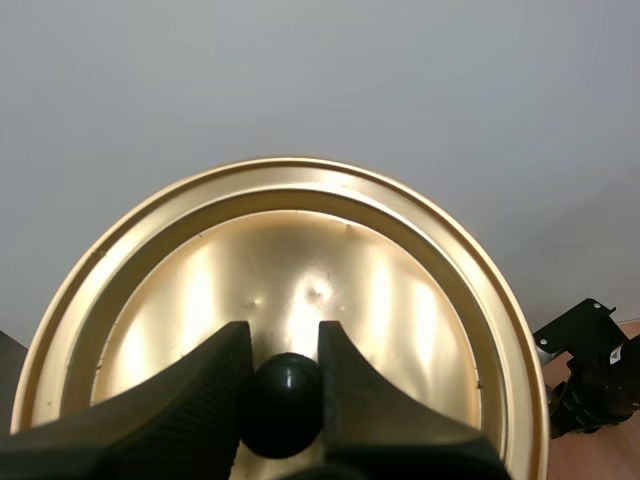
Which is farther out, the point at (128, 75) or the point at (364, 287)?

point at (128, 75)

From the camera's point of view, is the point at (426, 109) or the point at (449, 16) farther away?

point at (426, 109)

In terms of depth, which comes first from the camera: the point at (83, 169) or the point at (197, 187)?

point at (197, 187)

What distance is the point at (105, 102) from the camera at? Answer in millimeters. No need to be exact. Number only.

314

need distance the point at (83, 169) to the point at (449, 16)
Answer in millimeters. No need to be exact. Number only.

337

